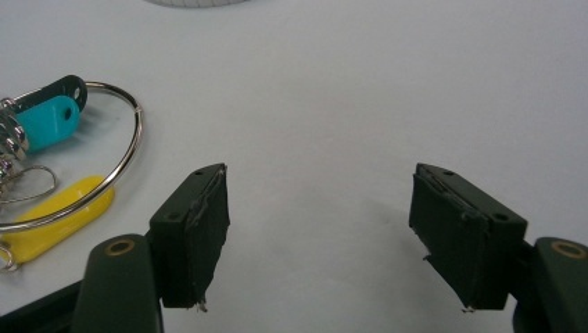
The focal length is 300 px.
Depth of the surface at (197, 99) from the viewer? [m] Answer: 0.159m.
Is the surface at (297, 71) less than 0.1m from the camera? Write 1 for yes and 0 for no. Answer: 0
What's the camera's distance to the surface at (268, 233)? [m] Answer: 0.120m.
